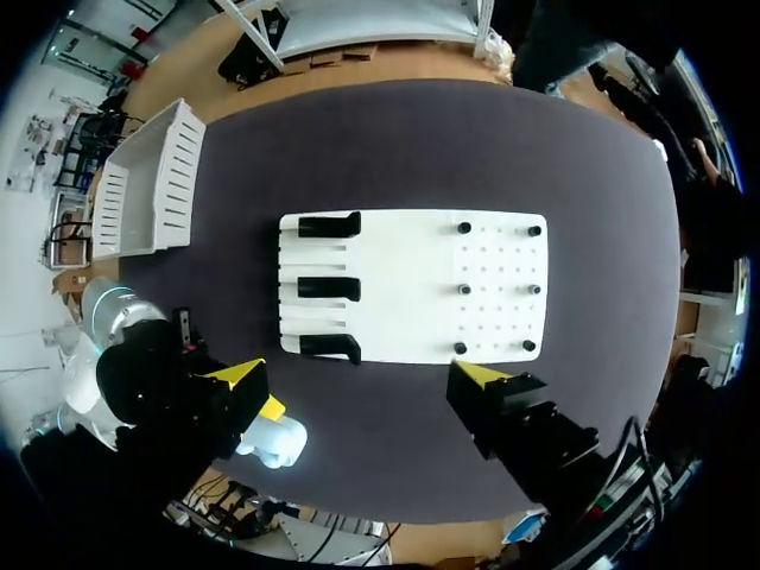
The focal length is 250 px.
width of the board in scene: 15.9 centimeters
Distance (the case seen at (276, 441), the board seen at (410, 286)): 18.4 centimeters
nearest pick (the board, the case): The case
